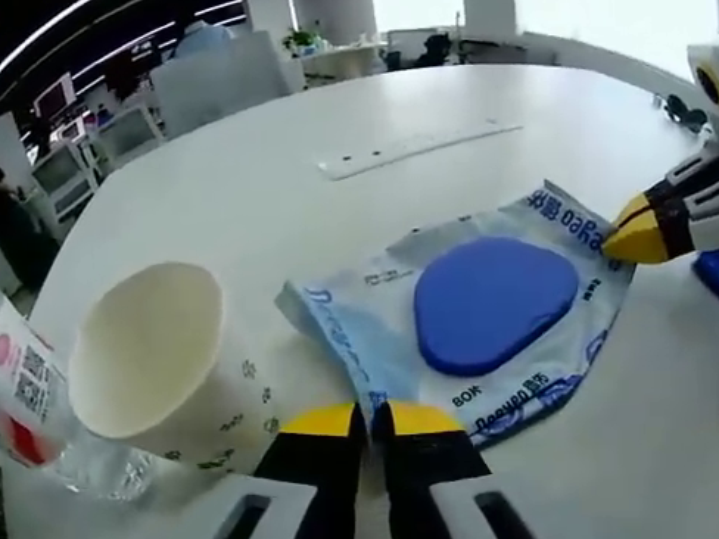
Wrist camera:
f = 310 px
<question>Am I right that point x=190, y=69 is closer to the camera than point x=148, y=473, or not?</question>
<answer>no</answer>
<question>Depth of point x=137, y=242 from the viewer? Give it in centimetres.</question>
<answer>28.8 centimetres</answer>
<question>Determine whether point x=143, y=421 is positioned farther from the camera than point x=414, y=8.</question>
<answer>no</answer>
<question>Distance of point x=467, y=246 from the lens? Give it in centimetres.</question>
<answer>18.5 centimetres</answer>
